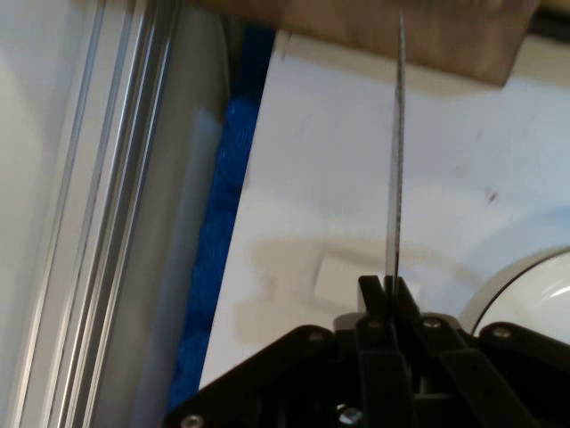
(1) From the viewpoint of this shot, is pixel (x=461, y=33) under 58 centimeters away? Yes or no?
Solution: Yes.
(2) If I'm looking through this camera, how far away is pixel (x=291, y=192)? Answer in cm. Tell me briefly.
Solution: Close to 42.6 centimeters.
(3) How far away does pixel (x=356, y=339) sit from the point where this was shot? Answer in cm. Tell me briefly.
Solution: About 13.4 centimeters from the camera.
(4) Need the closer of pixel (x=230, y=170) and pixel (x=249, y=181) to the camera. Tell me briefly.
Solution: The closer one is pixel (x=249, y=181).
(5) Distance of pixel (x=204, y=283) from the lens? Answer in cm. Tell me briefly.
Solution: Approximately 65.8 centimeters.
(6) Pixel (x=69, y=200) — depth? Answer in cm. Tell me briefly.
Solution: About 48.8 centimeters.
